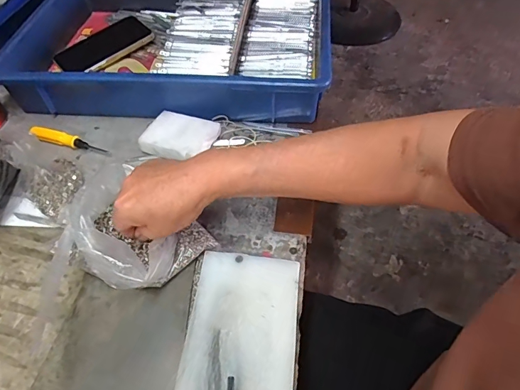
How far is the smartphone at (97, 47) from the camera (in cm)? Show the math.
Edge pixels: (62, 71), (146, 26)
Physical span across the view ~ 14.8 cm
Span in the image = sqrt((146 - 62)**2 + (71 - 26)**2) = 95 px
Focal length ~ 400 px
Depth = focal length * physical span / span in the image = 400 * 14.8 / 95 = 62.3 cm
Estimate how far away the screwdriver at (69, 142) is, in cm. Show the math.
Edge pixels: (29, 131), (109, 151)
Physical span across the view ~ 10.5 cm
Span in the image = sqrt((109 - 29)**2 + (151 - 131)**2) = 82 px
Depth = focal length * physical span / span in the image = 400 * 10.5 / 82 = 51.2 cm
